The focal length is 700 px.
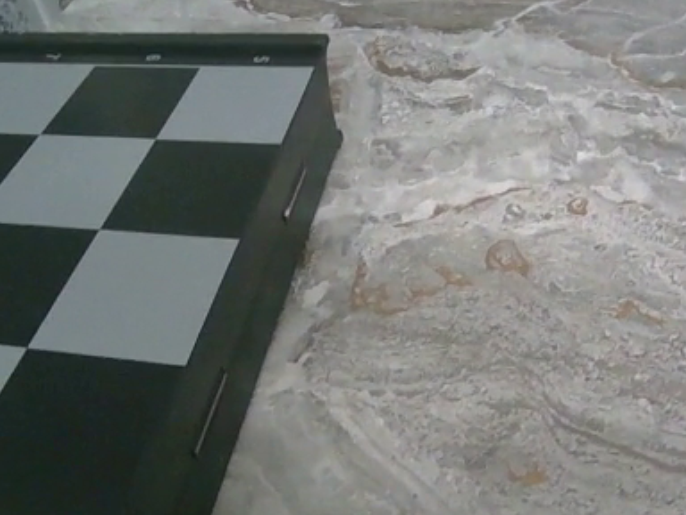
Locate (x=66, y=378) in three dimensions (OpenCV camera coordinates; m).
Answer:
(-0.062, 0.027, 0.159)

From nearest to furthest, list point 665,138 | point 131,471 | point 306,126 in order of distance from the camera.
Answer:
point 131,471
point 306,126
point 665,138

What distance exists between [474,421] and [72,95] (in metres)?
0.170

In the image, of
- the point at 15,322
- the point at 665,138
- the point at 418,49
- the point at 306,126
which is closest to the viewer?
the point at 15,322

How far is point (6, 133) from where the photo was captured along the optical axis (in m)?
0.233

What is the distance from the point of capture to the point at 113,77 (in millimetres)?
248

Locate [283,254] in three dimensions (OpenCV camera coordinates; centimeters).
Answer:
(-1.8, -0.1, 21.3)

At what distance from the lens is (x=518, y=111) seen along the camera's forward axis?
0.275 metres

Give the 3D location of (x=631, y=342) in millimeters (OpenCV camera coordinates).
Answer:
(81, 24, 193)

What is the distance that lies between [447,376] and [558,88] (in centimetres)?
14.6

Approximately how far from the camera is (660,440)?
0.560 feet

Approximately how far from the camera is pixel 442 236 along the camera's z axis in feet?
0.761

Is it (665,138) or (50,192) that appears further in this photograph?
(665,138)

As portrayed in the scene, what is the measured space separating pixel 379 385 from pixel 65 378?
81mm

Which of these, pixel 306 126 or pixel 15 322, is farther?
pixel 306 126

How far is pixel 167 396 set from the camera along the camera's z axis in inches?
5.98

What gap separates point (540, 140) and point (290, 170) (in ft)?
0.333

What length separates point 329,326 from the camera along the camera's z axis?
0.694ft

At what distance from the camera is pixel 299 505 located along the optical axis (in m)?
0.172

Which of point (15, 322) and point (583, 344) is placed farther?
point (583, 344)

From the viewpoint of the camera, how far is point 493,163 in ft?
0.836

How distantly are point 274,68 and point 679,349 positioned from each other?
15.4 cm

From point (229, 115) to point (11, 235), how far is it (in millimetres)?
73
